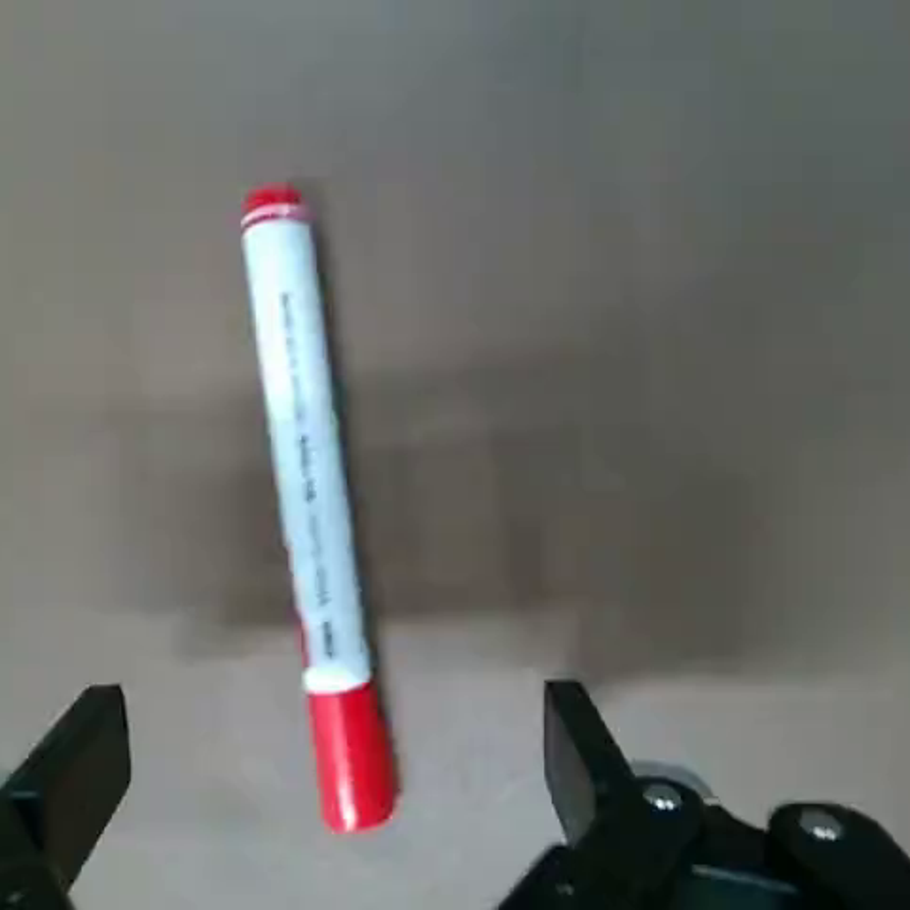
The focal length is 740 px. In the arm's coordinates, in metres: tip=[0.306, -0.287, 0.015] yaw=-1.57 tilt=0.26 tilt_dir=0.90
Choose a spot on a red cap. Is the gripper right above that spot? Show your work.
Red cap: at (349, 761)
Going straight down, the gripper lands at: (341, 713)
Offset right in the image: about 0.002 m
Offset up in the image: about -0.010 m
Image right, in the arm's axes = (cos(yaw), sin(yaw)) = (cos(-1.57), sin(-1.57)) = (0.001, -1.000)
Image up, in the arm's axes = (-sin(yaw), cos(yaw)) = (1.000, 0.001)
Move = offset right * image right + offset up * image up = 0.002 * (0.001, -1.000) + (-0.010) * (1.000, 0.001) = (-0.010, -0.002) m
Goal = tip + move = (0.306, -0.287) + (-0.010, -0.002) = (0.296, -0.289) m
Distance to move = sqrt((-0.010)^2 + (-0.002)^2) = 0.010 m
Lined up (within 0.02 m)? 0.010 < 0.02, so yes
